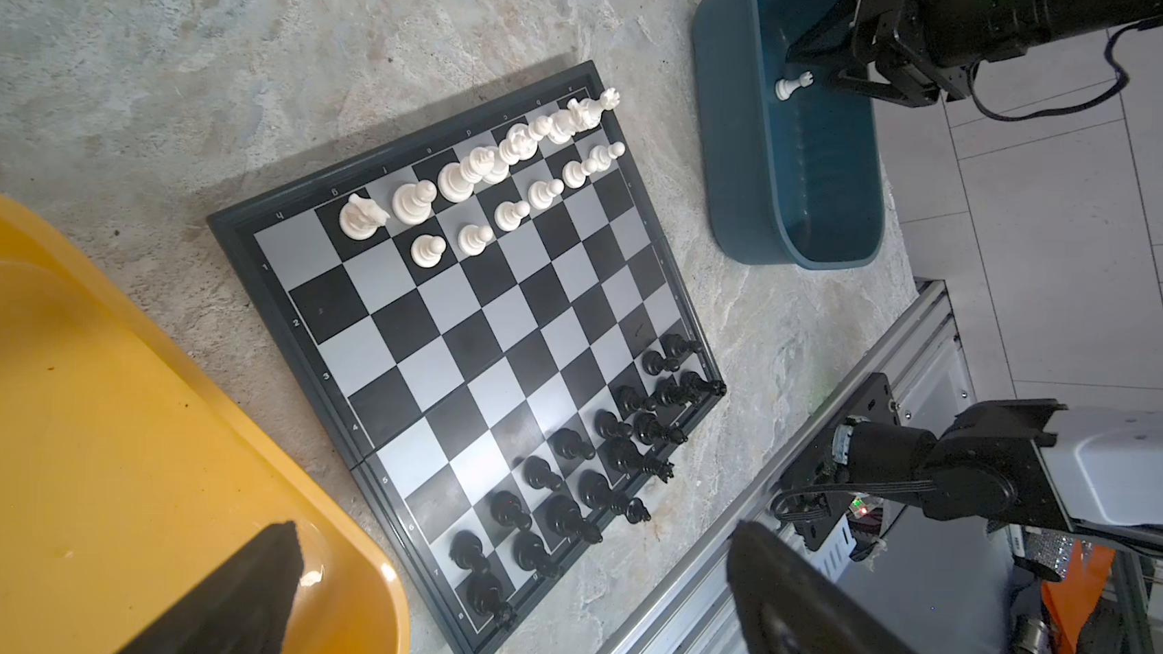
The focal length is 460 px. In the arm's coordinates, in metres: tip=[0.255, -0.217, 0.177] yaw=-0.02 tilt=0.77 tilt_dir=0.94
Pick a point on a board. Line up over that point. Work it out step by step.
Board: at (462, 357)
Where the gripper would land: (358, 436)
Gap right in the image ≈ 0.053 m
Gap up in the image ≈ 0.035 m
Image right, in the arm's axes = (cos(yaw), sin(yaw)) = (cos(-0.02), sin(-0.02)) = (1.000, -0.020)
Image up, in the arm's axes = (-sin(yaw), cos(yaw)) = (0.020, 1.000)
Move = gap right · image right + gap up · image up = 0.053 · (1.000, -0.020) + 0.035 · (0.020, 1.000) = (0.054, 0.034) m
Target = tip + move = (0.255, -0.217) + (0.054, 0.034) = (0.309, -0.183) m
Distance to move = √(0.054² + 0.034²) = 0.064 m
Lined up to begin with (within 0.02 m)? 0.064 ≥ 0.02, so no
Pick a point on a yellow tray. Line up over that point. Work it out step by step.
Yellow tray: at (81, 477)
Where the gripper would land: (358, 436)
Gap right in the image ≈ -0.105 m
Gap up in the image ≈ -0.008 m
Image right, in the arm's axes = (cos(yaw), sin(yaw)) = (cos(-0.02), sin(-0.02)) = (1.000, -0.020)
Image up, in the arm's axes = (-sin(yaw), cos(yaw)) = (0.020, 1.000)
Move = gap right · image right + gap up · image up = -0.105 · (1.000, -0.020) + (-0.008) · (0.020, 1.000) = (-0.105, -0.006) m
Target = tip + move = (0.255, -0.217) + (-0.105, -0.006) = (0.150, -0.223) m
Distance to move = √((-0.105)² + (-0.006)²) = 0.105 m
Lined up to begin with (within 0.02 m)? 0.105 ≥ 0.02, so no
